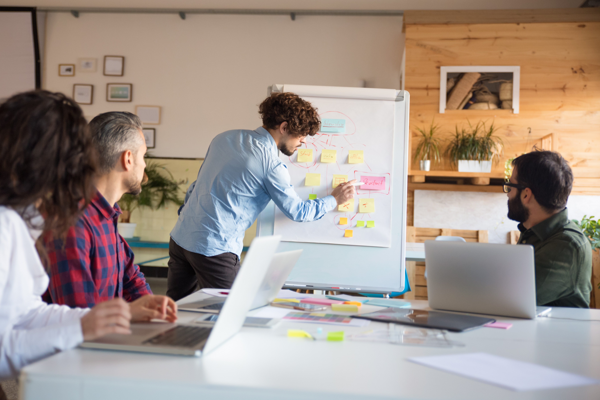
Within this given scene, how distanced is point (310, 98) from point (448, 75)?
7.30 feet

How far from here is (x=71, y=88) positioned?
5270mm

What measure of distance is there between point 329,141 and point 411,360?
65.0 inches

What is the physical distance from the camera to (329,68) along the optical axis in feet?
16.4

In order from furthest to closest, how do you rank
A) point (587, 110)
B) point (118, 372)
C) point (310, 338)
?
point (587, 110) → point (310, 338) → point (118, 372)

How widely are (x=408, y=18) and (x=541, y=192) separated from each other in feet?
9.80

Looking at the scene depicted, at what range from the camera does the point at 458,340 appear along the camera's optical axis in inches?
42.2

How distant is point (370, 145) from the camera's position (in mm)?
2402

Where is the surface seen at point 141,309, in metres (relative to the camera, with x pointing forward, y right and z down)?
(1.11, -0.38, 0.26)

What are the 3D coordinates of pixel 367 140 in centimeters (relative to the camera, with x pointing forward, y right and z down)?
(241, 35, -31)

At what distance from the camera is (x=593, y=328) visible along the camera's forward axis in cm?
129

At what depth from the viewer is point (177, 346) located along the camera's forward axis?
0.89 meters

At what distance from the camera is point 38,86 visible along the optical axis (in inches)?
208

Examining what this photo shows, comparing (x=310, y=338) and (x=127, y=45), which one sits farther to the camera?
(x=127, y=45)

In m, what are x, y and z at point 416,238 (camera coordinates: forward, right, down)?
(4.36, 1.09, 0.35)

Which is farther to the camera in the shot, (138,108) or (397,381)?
(138,108)

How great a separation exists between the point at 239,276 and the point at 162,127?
4.61 metres

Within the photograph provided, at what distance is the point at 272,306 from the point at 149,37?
456 centimetres

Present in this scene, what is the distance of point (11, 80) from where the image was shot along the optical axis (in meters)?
5.22

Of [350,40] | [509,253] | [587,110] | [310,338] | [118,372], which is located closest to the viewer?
[118,372]

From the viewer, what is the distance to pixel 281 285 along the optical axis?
4.88 ft

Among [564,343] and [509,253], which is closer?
[564,343]

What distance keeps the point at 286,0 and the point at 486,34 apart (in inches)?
77.7
